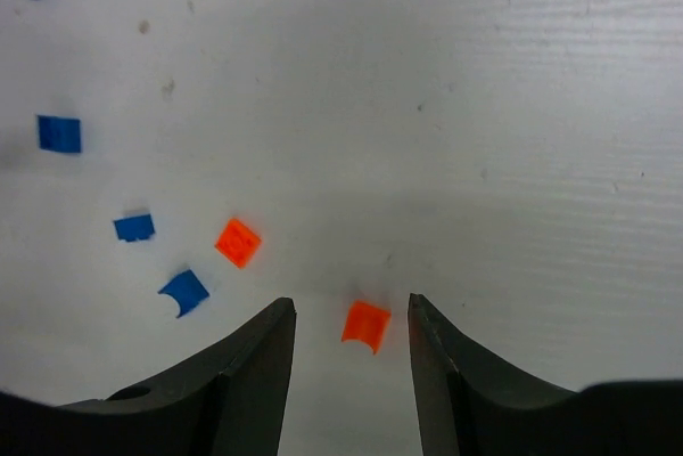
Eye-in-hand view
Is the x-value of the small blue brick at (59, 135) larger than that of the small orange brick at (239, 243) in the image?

No.

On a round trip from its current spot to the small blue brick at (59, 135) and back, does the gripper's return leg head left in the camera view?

No.

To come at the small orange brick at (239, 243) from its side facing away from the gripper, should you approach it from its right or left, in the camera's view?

Left.

